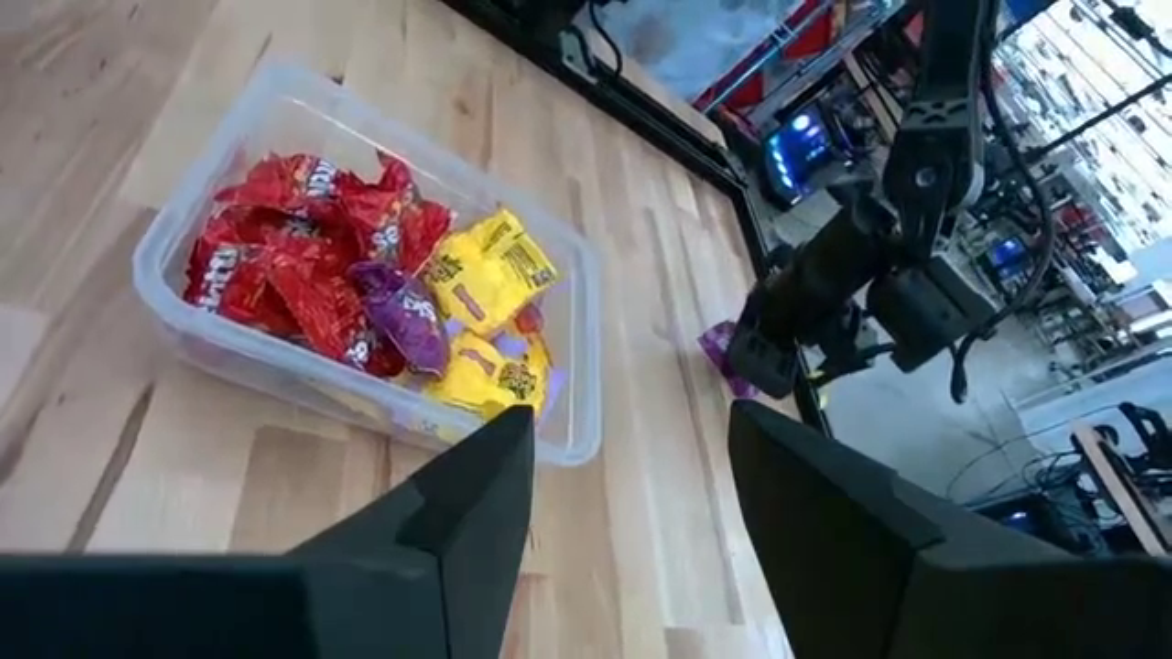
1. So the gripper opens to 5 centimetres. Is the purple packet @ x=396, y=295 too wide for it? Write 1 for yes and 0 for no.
0
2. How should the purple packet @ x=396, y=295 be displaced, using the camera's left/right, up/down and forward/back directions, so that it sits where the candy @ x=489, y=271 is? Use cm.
right 3.4, up 1.8 and forward 6.9
